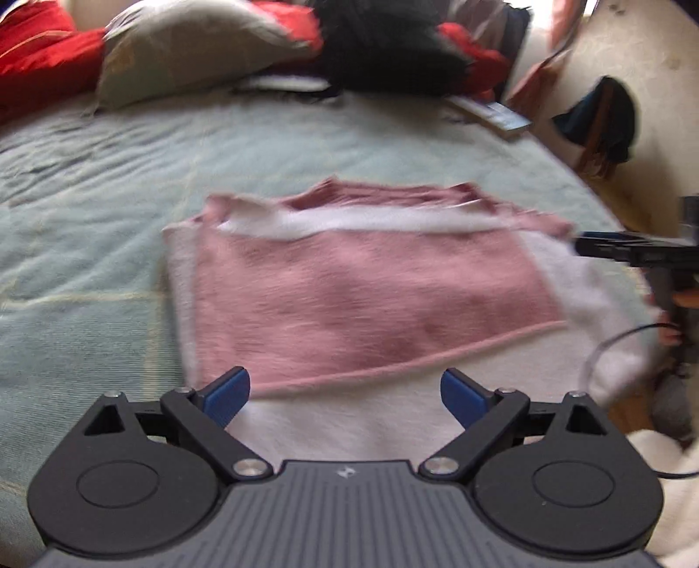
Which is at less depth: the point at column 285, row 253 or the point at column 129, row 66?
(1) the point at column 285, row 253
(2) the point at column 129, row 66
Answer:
1
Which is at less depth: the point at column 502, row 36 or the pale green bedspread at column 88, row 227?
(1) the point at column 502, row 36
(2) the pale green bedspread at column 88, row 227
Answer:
2
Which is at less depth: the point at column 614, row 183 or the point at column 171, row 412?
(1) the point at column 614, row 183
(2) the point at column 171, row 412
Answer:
2
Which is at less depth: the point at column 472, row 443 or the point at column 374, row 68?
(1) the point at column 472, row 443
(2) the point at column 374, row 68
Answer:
1
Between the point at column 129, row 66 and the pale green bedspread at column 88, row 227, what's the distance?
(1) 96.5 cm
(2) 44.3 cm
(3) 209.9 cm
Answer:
2
